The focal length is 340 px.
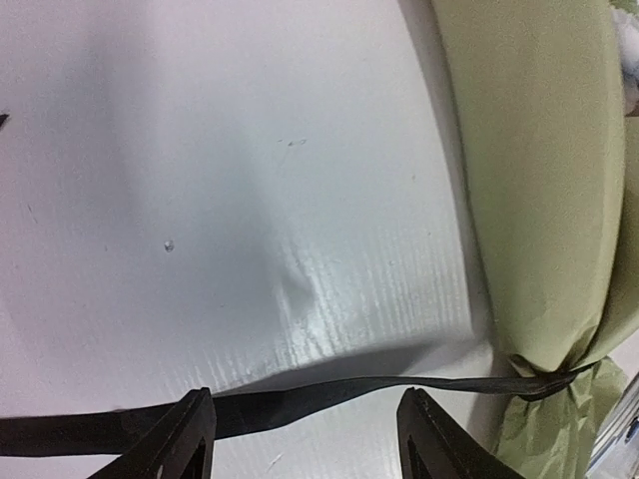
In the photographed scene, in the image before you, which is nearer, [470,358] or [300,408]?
[300,408]

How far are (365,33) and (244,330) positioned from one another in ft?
0.453

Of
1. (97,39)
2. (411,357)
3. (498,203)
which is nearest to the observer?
(97,39)

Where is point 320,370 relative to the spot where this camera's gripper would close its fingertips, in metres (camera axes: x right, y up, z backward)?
(0.004, -0.009, -0.049)

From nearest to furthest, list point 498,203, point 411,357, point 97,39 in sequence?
point 97,39, point 498,203, point 411,357

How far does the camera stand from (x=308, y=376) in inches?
5.54

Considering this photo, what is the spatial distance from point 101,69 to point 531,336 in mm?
220

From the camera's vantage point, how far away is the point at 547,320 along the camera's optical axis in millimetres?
127

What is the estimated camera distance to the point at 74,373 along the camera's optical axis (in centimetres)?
11.2

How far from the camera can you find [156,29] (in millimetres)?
108

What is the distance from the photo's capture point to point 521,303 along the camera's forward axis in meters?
0.135

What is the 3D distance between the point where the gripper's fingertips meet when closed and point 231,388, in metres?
0.053

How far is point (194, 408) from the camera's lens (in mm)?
78

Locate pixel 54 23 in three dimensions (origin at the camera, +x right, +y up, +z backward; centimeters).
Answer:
(-10.7, 8.7, -9.4)

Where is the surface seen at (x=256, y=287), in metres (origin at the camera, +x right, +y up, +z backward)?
(-0.021, -0.021, -0.131)

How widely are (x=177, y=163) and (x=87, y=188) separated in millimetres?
37

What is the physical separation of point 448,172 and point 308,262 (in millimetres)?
80

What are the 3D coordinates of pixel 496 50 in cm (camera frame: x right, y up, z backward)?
(7.5, 7.4, -11.0)

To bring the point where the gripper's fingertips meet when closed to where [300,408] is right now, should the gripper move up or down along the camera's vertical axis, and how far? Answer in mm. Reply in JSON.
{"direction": "down", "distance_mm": 28}

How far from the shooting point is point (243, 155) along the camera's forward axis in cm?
12.4

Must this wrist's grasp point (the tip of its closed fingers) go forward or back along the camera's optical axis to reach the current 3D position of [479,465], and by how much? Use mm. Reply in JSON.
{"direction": "back", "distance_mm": 41}

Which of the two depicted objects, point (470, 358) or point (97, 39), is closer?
point (97, 39)

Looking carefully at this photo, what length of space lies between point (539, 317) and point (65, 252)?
20.4 cm

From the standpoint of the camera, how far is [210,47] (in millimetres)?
116

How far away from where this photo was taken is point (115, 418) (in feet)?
0.386

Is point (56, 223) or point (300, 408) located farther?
point (300, 408)

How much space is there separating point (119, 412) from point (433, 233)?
0.165 metres
